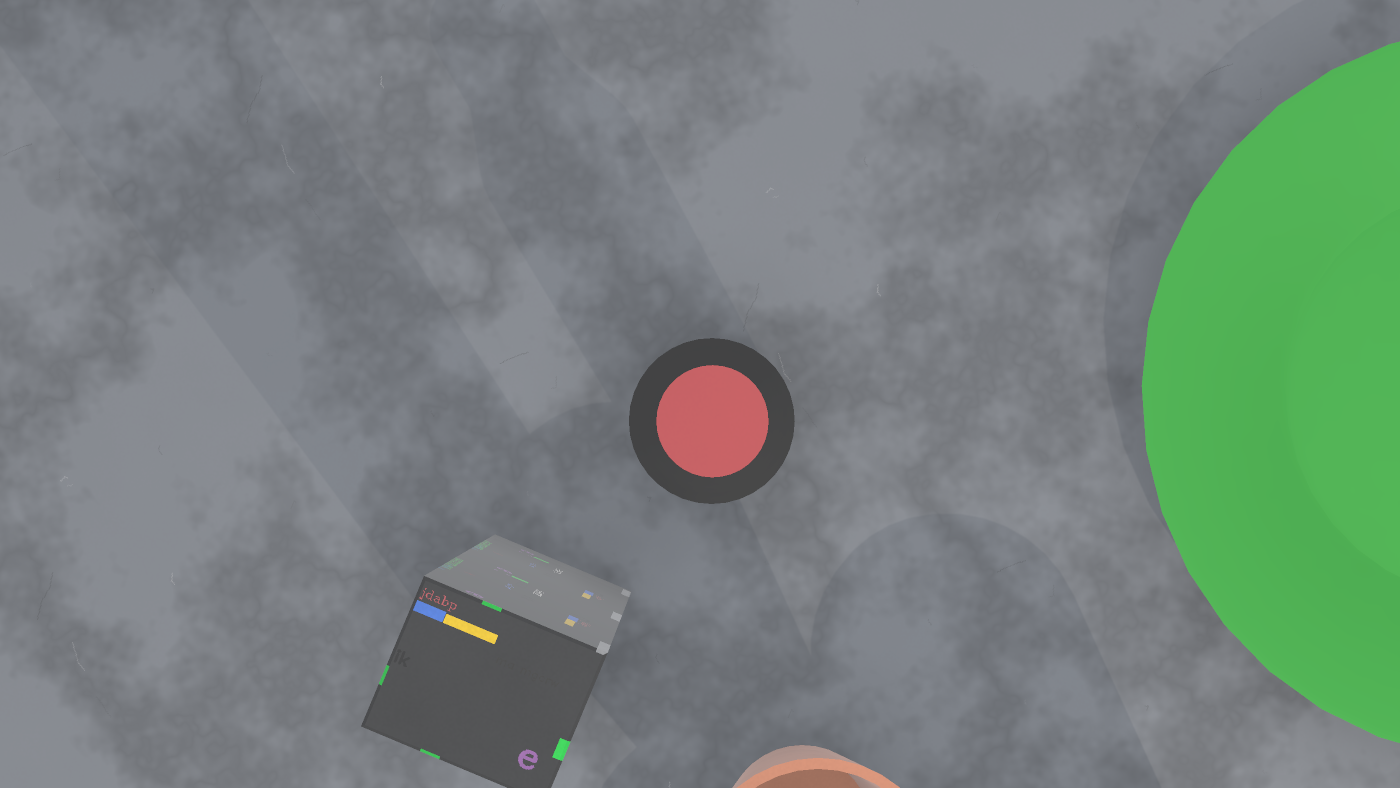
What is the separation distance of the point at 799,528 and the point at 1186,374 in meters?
0.128

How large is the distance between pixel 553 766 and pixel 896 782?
0.695 ft

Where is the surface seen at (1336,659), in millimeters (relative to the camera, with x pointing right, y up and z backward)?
(195, -81, -699)

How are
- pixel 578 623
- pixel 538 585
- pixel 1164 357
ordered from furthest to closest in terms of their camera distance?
pixel 1164 357 > pixel 538 585 > pixel 578 623

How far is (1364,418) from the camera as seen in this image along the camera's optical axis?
2.332 feet

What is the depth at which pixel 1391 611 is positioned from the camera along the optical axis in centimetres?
70.6

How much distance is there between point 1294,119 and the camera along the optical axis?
2.287ft

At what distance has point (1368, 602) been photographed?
2.316ft

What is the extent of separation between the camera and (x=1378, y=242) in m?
0.711

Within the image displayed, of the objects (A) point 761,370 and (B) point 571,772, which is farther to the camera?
(B) point 571,772

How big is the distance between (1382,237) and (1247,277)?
47 mm

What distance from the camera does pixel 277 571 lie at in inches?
28.12

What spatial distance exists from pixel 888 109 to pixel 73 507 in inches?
11.21

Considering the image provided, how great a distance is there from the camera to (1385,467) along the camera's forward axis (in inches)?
27.97

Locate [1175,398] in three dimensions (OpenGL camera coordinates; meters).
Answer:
(0.146, -0.001, -0.698)

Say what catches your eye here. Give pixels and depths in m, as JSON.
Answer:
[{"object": "box", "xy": [498, 662], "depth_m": 0.528}]

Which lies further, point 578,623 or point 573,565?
point 573,565

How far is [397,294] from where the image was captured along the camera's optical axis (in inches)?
28.15
